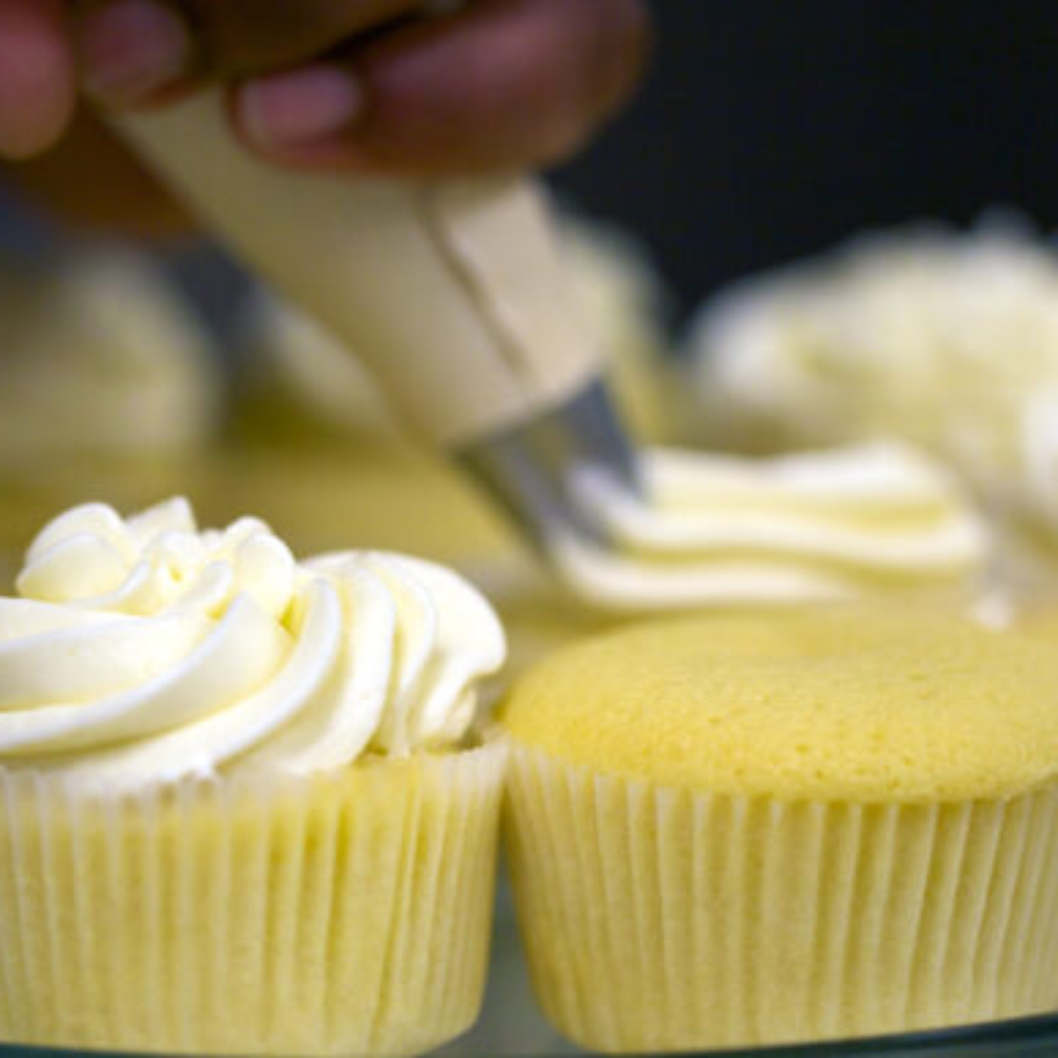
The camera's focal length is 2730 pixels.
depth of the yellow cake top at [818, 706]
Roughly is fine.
11in

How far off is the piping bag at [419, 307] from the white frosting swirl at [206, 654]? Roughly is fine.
3in

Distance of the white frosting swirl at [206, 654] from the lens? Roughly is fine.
10in

